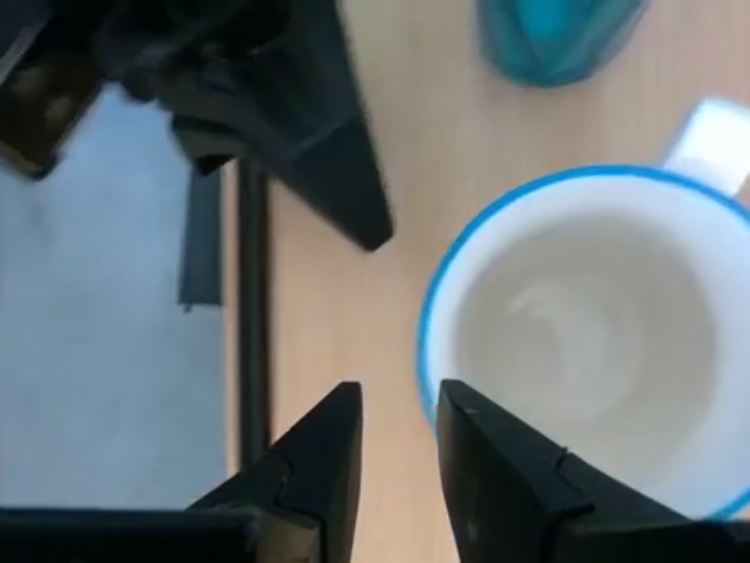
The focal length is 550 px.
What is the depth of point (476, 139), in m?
0.237
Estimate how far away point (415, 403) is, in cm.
23.8
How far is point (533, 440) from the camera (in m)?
0.077
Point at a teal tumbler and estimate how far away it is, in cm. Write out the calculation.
Pixel: (540, 58)
Edge pixels: (484, 42), (624, 42)
Size in the image = 624 - 484 = 140 px
True size ≈ 5.7 cm
Distance from the camera = focal length * true size / size in the image = 550 * 5.7 / 140 = 22.4 cm
